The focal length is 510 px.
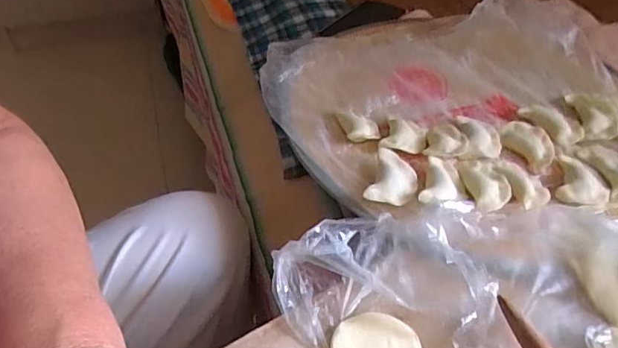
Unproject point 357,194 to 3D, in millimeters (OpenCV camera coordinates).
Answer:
(36, 15, 389)

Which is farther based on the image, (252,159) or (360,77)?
(252,159)

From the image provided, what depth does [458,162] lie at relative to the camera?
42.9 cm

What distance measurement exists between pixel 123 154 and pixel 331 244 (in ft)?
5.341

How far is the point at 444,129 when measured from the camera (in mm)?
454

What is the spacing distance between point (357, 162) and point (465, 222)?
104mm

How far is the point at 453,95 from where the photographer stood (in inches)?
19.85

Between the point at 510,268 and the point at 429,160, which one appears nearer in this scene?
the point at 510,268

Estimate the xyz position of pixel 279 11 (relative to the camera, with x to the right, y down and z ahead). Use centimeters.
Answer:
(-4.5, -24.9, 76.5)

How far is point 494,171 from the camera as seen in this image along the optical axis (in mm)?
421

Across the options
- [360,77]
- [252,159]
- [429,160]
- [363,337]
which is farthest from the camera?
[252,159]

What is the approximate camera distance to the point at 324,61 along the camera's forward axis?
0.532 meters

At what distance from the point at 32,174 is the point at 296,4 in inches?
23.15

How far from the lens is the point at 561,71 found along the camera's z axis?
52.7 cm

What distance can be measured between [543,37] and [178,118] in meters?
1.384

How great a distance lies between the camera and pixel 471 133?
0.446 m

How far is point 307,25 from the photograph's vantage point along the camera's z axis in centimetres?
73.8

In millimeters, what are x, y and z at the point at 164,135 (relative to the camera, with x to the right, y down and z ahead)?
(-515, -138, 1772)

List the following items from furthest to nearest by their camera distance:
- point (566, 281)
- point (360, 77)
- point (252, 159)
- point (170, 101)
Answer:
point (170, 101) → point (252, 159) → point (360, 77) → point (566, 281)

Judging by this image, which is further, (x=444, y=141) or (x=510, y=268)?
(x=444, y=141)

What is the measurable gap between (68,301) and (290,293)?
6.58 inches

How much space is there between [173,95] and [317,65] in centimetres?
126.9

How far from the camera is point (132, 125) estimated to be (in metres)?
1.774
